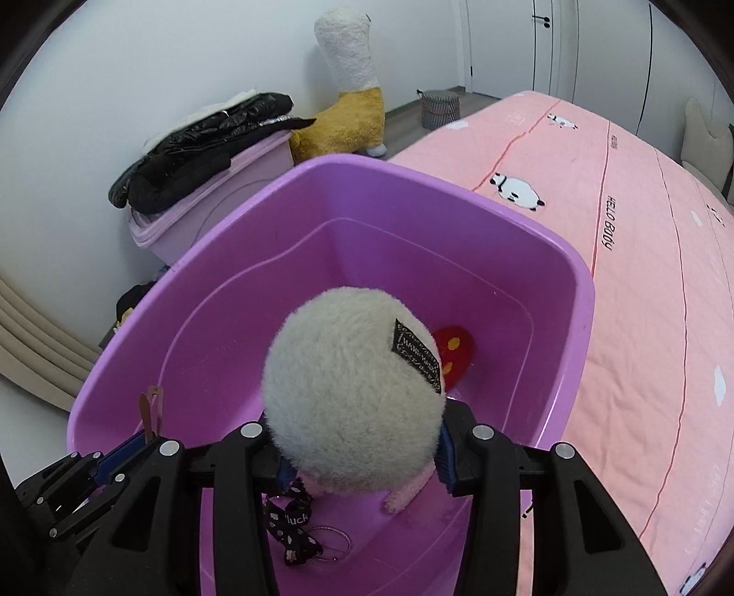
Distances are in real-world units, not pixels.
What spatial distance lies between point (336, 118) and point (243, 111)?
0.527 meters

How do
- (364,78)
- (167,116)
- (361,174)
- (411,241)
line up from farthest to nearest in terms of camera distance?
(364,78)
(167,116)
(411,241)
(361,174)

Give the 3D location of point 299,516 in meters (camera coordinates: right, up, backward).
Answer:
(-0.062, -0.183, -0.199)

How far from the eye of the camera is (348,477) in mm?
73

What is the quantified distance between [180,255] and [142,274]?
23.98 inches

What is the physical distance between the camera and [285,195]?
219mm

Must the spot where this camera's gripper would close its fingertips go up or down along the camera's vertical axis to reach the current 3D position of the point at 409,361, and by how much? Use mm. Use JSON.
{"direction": "up", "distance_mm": 22}

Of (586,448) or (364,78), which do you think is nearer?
(586,448)

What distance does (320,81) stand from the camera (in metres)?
1.238

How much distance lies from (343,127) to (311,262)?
3.965 ft

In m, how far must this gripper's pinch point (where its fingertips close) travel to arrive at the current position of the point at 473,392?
0.187

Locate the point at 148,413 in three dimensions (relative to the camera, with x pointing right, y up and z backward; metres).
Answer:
(-0.123, -0.056, -0.115)

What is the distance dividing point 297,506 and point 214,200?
0.919m

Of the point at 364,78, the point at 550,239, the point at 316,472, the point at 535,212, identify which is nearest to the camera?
the point at 316,472

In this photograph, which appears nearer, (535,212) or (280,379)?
(280,379)

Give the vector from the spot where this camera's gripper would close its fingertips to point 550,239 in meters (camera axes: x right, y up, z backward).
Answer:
(0.120, 0.085, -0.025)

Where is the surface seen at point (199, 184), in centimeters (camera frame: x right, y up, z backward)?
(-52.6, 40.1, -69.8)

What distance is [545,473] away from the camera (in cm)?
6.1

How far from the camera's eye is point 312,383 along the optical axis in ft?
0.258

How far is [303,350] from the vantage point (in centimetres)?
8.4

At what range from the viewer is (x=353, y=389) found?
0.078 meters

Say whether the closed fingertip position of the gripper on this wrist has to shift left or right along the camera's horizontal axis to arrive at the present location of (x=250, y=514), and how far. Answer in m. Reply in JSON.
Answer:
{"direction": "left", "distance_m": 0.027}

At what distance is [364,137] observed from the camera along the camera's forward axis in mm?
1258

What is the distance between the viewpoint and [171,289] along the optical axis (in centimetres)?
17.2

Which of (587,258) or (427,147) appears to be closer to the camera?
(587,258)

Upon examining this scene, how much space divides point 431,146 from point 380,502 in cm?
67.2

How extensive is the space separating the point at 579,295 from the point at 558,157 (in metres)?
0.624
